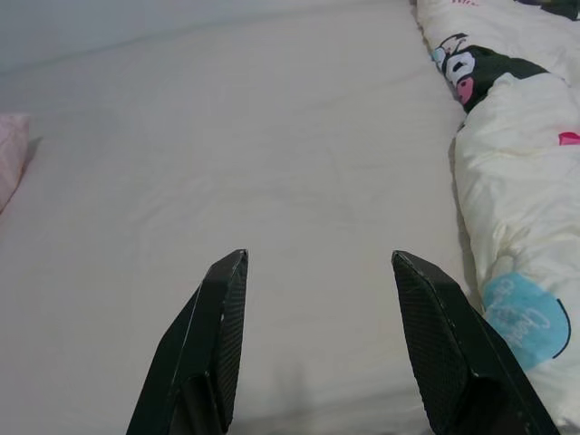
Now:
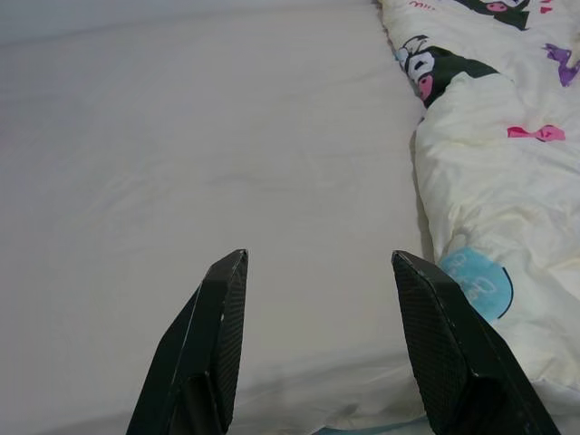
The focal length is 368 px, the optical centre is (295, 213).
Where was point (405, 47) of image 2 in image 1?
[442, 47]
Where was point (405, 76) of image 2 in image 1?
[442, 78]
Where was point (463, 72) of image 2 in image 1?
[507, 73]
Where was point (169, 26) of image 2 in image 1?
[200, 35]
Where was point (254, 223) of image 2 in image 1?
[285, 240]
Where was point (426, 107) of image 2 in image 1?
[466, 112]
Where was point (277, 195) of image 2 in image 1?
[309, 210]
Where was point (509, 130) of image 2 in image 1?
[561, 136]
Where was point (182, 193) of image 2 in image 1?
[213, 208]
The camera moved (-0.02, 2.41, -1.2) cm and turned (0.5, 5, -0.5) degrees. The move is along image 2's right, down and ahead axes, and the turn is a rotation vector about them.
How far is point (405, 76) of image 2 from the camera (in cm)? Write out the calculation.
In image 1: (442, 78)
Lens distortion: small
With the camera's turn undone = (442, 78) rotated by (-0.5, -5, 0.5) degrees = (407, 87)
Disparity in y = 87 − 76 = 11 px
Pixels from centre = 87 − 213 = -126 px
Depth = (focal length × move down − pixels from centre × move ahead) ÷ disparity = (368 × 2.41 − (-126) × (-1.2)) ÷ 11 = (886.88 − 151.2) ÷ 11 = 735.68 ÷ 11 = 66.9 cm
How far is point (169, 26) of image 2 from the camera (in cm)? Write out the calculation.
In image 1: (200, 35)
Lens distortion: small
With the camera's turn undone = (200, 35) rotated by (-0.5, -5, 0.5) degrees = (167, 33)
Disparity in y = 33 − 26 = 7 px, too small to triangulate
Depth by eye ≈ 85.8 cm
